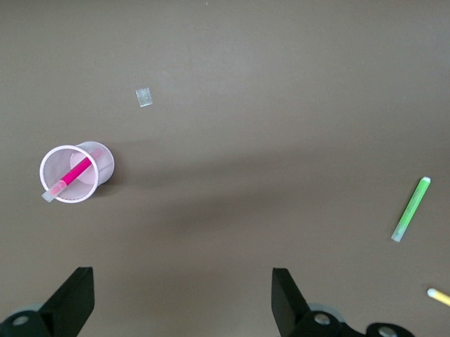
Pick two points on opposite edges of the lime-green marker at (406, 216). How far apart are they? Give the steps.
Real span: about 13.5 cm
Edge pixels: (394, 240), (427, 177)
Span in pixels = sqrt((427 - 394)^2 + (240 - 177)^2) = 71 px
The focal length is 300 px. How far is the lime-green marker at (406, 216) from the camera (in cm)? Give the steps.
Distance = focal length * real span / span in pixels = 300 * 13.5 / 71 = 57.0 cm
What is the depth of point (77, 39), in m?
0.515
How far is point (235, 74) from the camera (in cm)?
52.8
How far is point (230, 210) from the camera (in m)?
0.571
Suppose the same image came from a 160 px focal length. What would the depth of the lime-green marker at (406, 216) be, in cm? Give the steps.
Distance = focal length * real span / span in pixels = 160 * 13.5 / 71 = 30.4 cm
